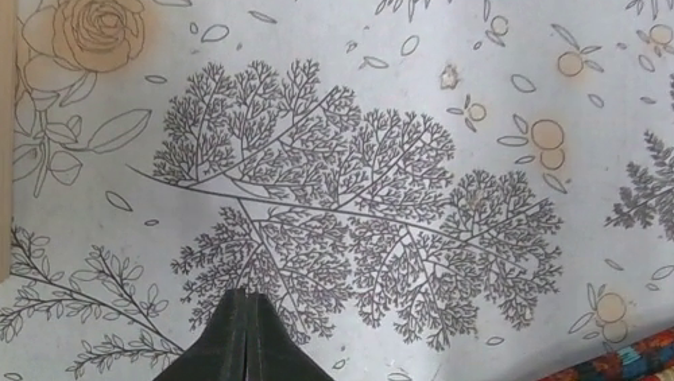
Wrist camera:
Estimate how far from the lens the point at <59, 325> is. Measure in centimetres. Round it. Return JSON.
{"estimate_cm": 15}
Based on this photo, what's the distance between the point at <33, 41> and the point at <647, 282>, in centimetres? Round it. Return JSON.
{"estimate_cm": 20}
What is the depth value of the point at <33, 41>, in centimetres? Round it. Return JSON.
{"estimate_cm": 16}
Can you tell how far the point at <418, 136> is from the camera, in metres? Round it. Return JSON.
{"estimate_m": 0.18}
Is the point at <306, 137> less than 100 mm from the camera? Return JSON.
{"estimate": false}
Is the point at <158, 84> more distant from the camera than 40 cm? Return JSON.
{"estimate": false}
